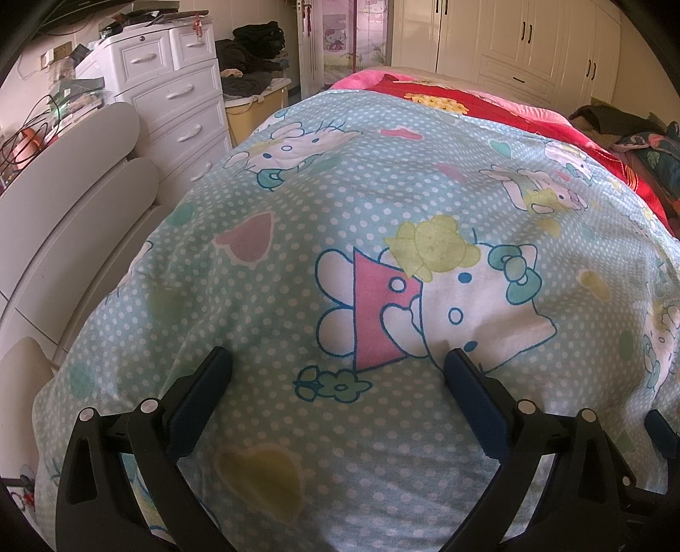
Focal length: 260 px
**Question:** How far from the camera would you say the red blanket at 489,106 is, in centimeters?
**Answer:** Its depth is about 32.3 cm.

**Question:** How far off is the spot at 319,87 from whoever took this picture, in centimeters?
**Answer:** The depth is 219.7 cm.

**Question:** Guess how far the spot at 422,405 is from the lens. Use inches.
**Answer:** Approximately 3.4 in.

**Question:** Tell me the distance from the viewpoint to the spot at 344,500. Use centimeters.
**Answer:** I'd say 6.4 cm.

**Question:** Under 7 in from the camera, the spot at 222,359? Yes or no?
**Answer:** yes

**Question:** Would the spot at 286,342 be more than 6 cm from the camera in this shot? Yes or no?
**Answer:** yes

